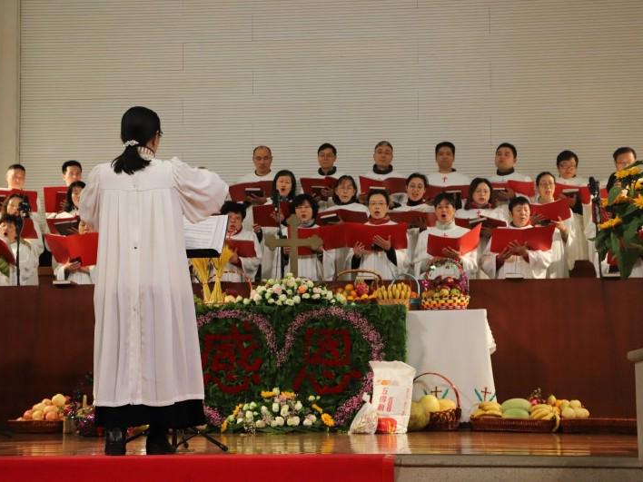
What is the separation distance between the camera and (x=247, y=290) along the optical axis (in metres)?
8.00

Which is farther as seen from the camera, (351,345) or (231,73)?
(231,73)

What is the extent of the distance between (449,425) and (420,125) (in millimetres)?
6274

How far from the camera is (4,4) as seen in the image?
41.6 ft

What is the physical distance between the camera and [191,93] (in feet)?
41.5

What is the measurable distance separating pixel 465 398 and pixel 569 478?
2795 millimetres

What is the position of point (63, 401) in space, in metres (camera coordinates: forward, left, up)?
(7.28, 1.83, -1.14)

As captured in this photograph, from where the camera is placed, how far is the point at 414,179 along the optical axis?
31.8 feet

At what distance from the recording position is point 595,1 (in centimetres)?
1227

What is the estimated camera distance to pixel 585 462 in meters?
4.21

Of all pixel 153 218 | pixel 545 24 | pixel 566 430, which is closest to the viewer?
pixel 153 218

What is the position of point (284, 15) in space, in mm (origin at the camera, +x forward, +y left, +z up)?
(12633, 452, 2771)

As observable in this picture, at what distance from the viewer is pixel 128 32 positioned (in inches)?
501

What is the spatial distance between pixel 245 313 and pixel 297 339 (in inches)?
15.0

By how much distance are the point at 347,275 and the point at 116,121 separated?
482 centimetres

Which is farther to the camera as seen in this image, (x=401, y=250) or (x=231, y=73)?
(x=231, y=73)

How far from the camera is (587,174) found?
1206 centimetres

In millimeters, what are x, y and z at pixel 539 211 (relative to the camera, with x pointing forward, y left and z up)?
(9140, -1944, 259)

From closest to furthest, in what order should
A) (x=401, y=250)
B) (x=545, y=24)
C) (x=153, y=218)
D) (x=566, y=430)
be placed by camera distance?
1. (x=153, y=218)
2. (x=566, y=430)
3. (x=401, y=250)
4. (x=545, y=24)

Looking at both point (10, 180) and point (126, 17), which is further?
point (126, 17)

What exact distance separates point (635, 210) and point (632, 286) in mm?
3756

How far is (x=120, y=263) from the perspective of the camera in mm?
4918

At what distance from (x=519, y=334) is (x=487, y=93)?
5.24 metres
